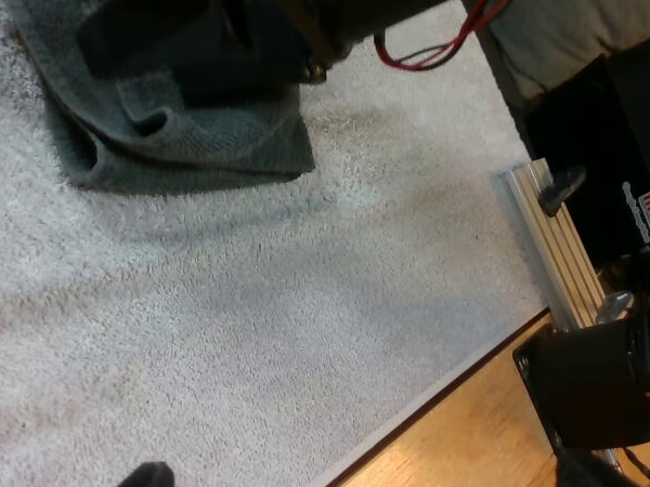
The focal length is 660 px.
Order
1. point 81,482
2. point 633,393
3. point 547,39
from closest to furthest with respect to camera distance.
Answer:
point 81,482 < point 633,393 < point 547,39

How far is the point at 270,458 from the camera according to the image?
1.035 feet

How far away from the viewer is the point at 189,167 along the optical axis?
31.4cm

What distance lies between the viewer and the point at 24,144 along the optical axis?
0.28 m

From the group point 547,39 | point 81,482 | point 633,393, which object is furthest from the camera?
point 547,39

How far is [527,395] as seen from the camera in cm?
44.5

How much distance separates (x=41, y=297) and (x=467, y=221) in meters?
0.28

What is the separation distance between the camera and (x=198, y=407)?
298 millimetres

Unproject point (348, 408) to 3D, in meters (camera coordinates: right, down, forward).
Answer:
(0.012, 0.088, 0.351)

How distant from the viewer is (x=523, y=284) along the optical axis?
0.47 m

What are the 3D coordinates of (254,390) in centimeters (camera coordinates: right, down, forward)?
(-3.4, 7.1, 31.8)

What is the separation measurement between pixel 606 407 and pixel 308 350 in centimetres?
19.4

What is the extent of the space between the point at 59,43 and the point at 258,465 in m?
0.21

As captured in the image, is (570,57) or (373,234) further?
(570,57)

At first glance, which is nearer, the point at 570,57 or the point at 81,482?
the point at 81,482

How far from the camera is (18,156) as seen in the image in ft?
0.89

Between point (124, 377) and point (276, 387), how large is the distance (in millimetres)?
78

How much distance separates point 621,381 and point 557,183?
162mm

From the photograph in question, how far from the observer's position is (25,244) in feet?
0.87

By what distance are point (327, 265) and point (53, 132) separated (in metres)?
0.15

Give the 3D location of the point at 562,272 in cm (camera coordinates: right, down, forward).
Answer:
(17.5, 2.1, 48.5)

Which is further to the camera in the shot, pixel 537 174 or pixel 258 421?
pixel 537 174

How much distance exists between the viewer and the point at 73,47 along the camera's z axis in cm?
28.2
